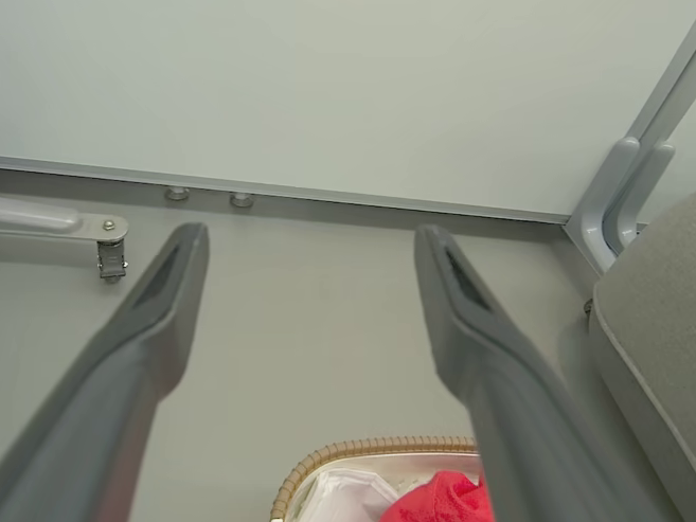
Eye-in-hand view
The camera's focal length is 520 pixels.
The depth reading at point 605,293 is 0.707 meters.
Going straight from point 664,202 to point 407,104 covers 0.547 meters.
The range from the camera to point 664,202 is 0.978 meters.
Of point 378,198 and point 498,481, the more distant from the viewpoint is point 378,198.
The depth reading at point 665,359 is 0.603 meters.
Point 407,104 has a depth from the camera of 0.768 meters.
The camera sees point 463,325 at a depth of 0.093 meters.
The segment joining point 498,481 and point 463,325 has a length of 0.026 meters.
